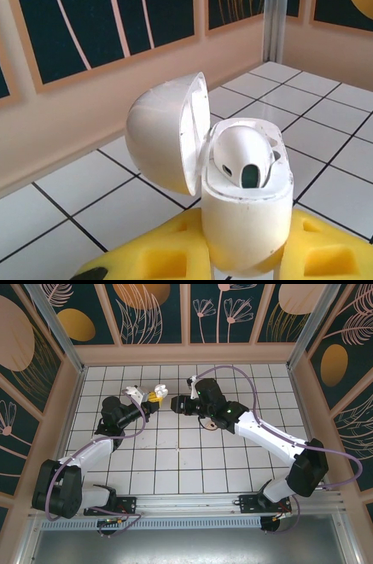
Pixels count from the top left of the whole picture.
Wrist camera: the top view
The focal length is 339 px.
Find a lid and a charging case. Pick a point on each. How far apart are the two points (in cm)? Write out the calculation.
Lid: pixel (161, 130), depth ≈ 6.8 cm
Charging case: pixel (245, 220), depth ≈ 6.6 cm
Gap in the image plane ≈ 2.4 cm
Depth gap = 6.8 - 6.6 = 0.2 cm
Straight-line distance = sqrt(gap in the image plane^2 + depth gap^2) = sqrt(2.4^2 + 0.2^2) = 2.4 cm
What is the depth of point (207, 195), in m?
0.069
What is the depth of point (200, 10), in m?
0.680
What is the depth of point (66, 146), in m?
0.536
